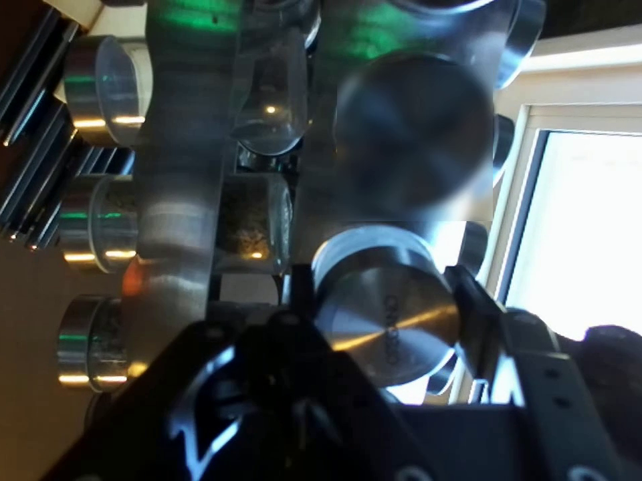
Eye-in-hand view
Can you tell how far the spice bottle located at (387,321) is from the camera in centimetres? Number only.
14.4
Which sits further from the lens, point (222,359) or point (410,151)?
point (410,151)
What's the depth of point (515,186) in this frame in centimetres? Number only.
61.4
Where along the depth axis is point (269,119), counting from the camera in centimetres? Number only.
17.9
